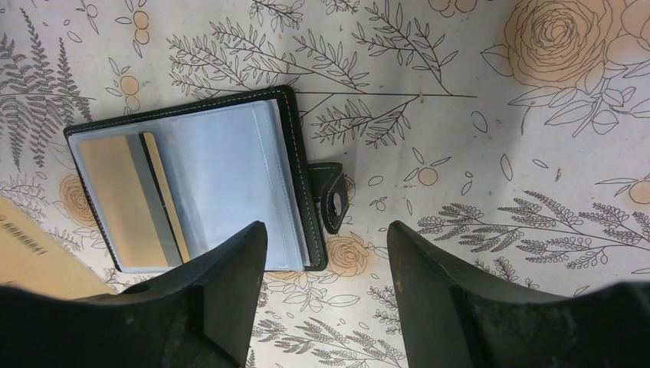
> Straight-line distance, gripper fingertips to the card holder located at 195,168? A rough figure will do.
around 3 inches
